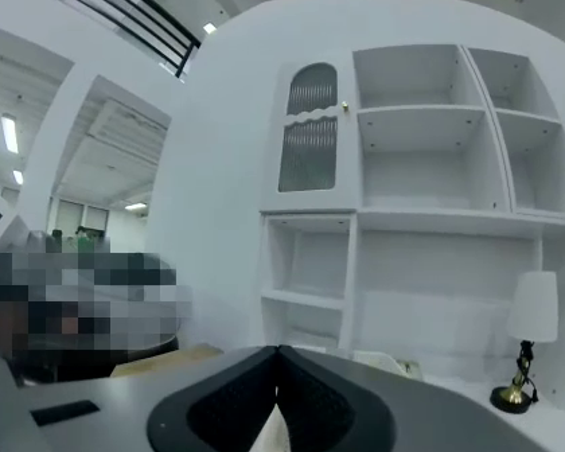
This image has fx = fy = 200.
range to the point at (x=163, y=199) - 1462 mm
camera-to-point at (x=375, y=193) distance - 738 mm
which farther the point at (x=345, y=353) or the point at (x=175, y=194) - the point at (x=175, y=194)
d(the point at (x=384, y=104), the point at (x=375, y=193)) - 417 mm
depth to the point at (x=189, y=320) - 1082 mm
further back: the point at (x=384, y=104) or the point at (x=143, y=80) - the point at (x=143, y=80)
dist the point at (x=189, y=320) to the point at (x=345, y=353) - 996 mm
